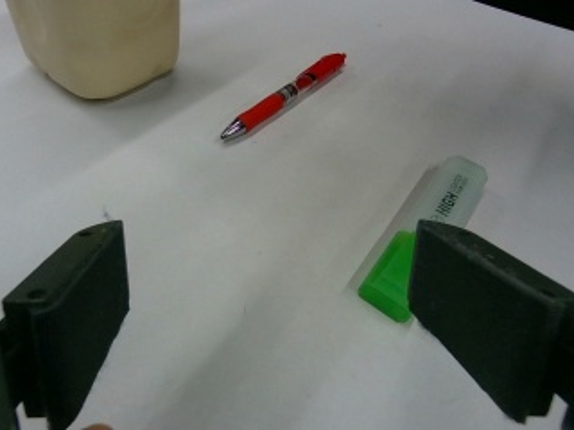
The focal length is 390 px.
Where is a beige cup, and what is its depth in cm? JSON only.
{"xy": [99, 43], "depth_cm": 21.5}
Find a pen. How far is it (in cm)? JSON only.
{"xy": [329, 63], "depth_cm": 29.3}
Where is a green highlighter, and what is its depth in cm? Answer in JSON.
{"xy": [445, 201], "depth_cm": 20.3}
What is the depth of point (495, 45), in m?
0.377
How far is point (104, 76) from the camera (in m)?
0.230
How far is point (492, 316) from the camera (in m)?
0.075
